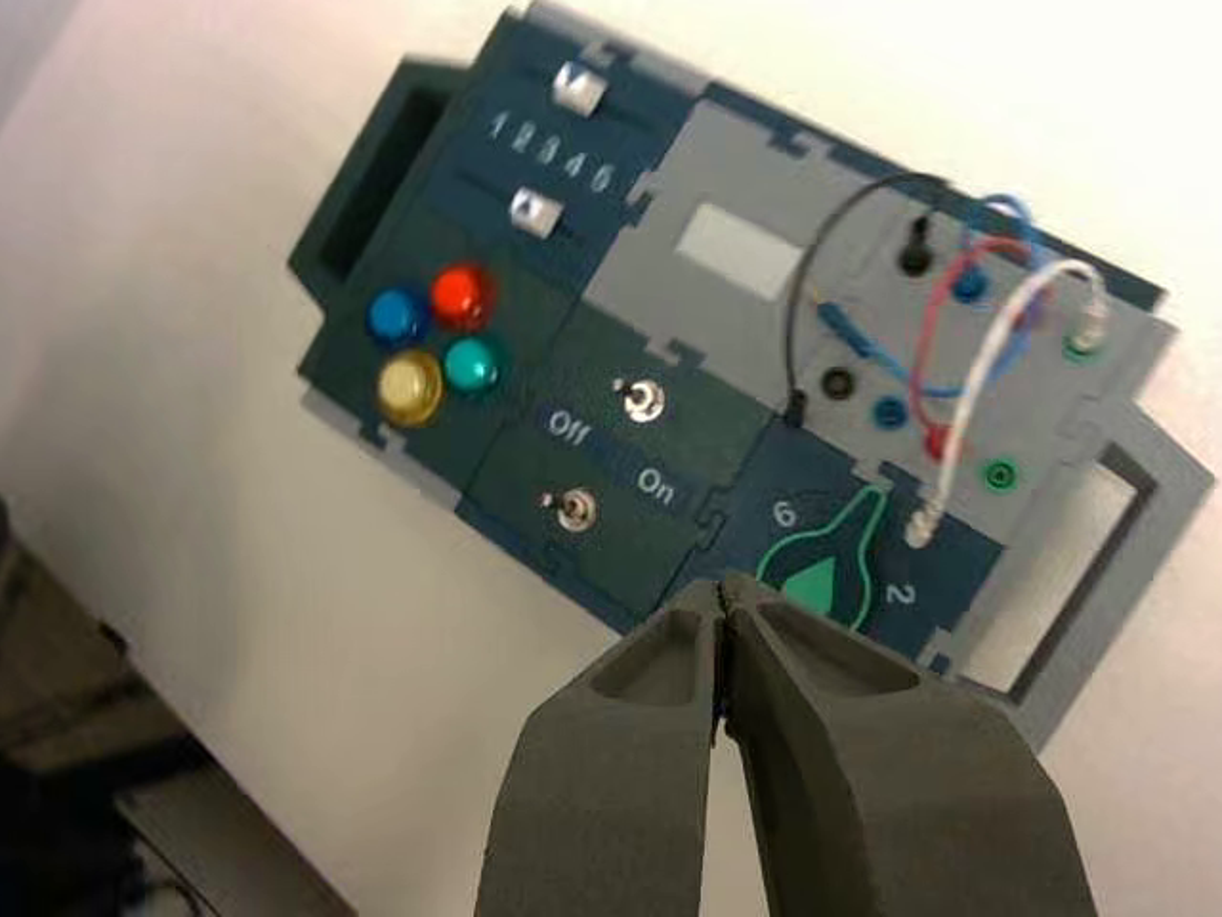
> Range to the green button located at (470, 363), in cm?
35.1 centimeters
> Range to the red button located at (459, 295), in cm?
35.6 centimeters
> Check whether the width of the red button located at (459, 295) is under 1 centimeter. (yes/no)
No
